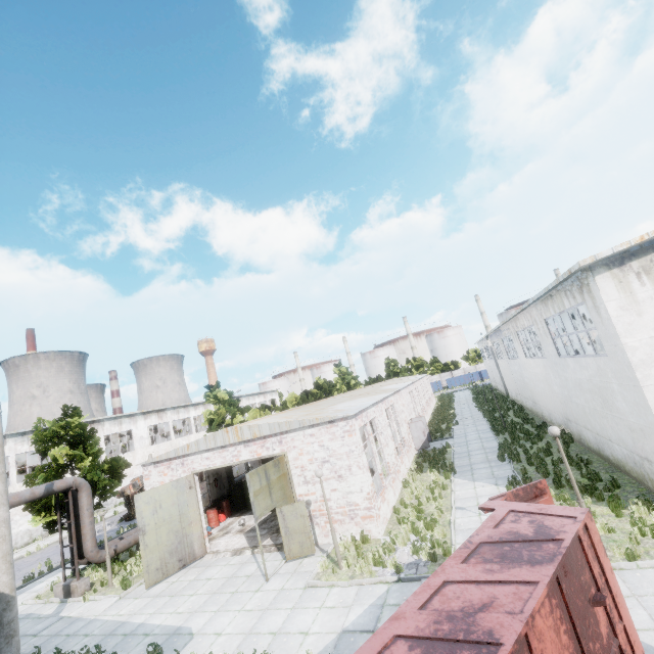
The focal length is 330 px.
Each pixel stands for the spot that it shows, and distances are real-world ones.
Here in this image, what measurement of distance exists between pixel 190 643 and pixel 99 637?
4426mm

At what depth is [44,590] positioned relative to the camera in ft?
56.1

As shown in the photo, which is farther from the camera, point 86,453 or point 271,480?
point 86,453

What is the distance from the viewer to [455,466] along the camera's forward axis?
65.2ft

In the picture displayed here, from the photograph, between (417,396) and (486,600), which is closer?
(486,600)

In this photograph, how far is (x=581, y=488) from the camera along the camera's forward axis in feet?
41.5

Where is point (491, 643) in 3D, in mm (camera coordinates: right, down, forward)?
(1771, 3415, 3531)

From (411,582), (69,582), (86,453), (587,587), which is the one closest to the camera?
(587,587)

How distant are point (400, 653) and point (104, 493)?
21.9 m

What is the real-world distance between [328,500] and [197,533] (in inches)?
285

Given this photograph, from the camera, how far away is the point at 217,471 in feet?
74.7

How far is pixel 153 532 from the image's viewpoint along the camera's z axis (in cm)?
1488

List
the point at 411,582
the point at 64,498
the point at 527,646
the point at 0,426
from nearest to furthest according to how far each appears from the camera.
the point at 527,646
the point at 411,582
the point at 0,426
the point at 64,498

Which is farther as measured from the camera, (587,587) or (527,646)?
(587,587)

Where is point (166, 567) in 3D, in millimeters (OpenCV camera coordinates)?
(-7283, 10890, 14797)

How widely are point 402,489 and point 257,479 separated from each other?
914 centimetres

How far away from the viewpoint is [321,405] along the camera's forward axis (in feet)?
70.7

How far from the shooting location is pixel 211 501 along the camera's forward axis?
70.8ft

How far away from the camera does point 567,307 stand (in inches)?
531

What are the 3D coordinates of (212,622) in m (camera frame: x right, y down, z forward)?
(-3.74, 9.63, 10.65)

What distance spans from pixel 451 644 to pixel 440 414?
39.2 metres

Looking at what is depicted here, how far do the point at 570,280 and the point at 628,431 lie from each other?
19.0ft

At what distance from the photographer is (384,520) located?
1430 centimetres
